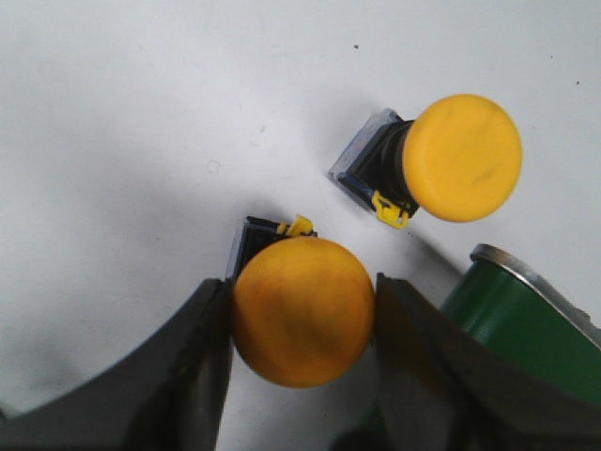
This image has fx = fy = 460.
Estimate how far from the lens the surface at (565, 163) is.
Estimated at 234 millimetres.

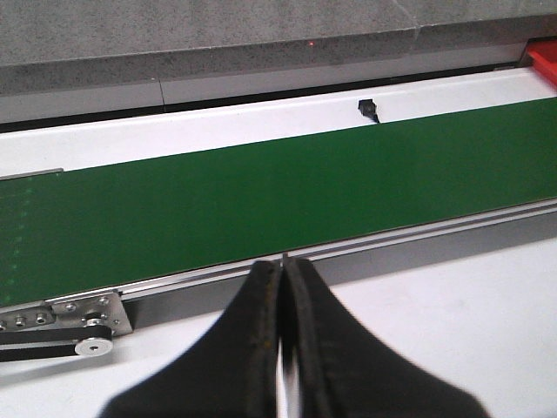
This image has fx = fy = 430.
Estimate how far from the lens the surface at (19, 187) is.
Estimated at 414 millimetres.

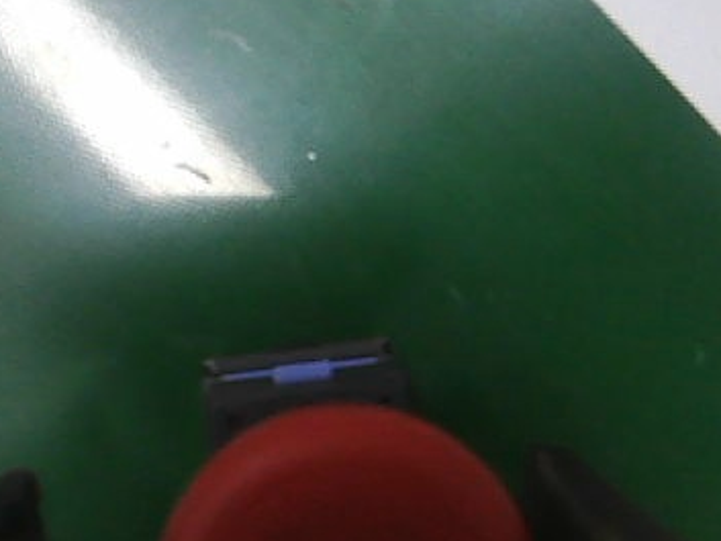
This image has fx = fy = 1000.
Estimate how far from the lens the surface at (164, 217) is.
Estimated at 167 millimetres.

